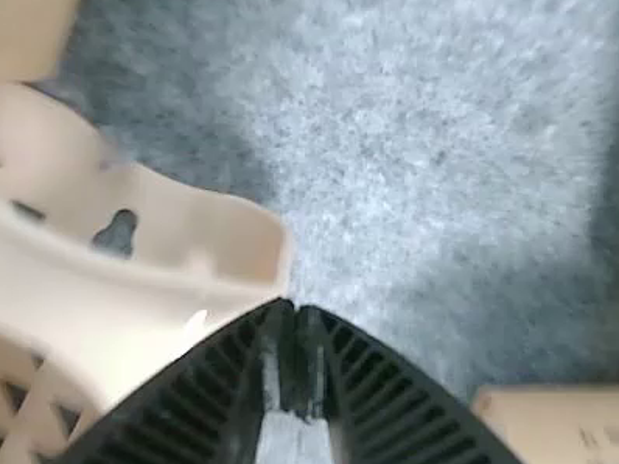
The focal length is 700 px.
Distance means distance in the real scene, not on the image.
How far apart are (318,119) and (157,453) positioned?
4.47 inches

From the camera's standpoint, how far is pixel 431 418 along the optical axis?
0.325ft

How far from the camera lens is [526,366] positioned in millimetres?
207

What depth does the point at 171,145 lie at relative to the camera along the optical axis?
191 millimetres

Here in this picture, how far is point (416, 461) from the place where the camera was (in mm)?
92

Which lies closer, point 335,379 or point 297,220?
point 335,379

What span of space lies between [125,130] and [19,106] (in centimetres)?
2.6

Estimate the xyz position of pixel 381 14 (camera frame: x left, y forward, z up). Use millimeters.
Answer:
(-19, 182, 57)

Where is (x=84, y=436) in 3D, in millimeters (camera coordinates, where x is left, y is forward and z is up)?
(29, 95, -26)

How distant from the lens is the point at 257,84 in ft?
0.613

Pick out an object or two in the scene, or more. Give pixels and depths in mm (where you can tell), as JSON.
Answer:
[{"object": "basket", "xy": [34, 279]}, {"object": "grey carpet", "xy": [454, 78], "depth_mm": 186}]

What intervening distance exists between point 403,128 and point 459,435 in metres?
0.110

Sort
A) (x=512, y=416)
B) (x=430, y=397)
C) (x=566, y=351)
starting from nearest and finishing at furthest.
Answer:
(x=430, y=397), (x=512, y=416), (x=566, y=351)

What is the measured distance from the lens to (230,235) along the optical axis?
189 mm

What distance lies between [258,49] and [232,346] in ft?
0.310

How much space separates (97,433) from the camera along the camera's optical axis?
96 mm

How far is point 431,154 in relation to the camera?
0.191 m

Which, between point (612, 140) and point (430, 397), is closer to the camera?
point (430, 397)
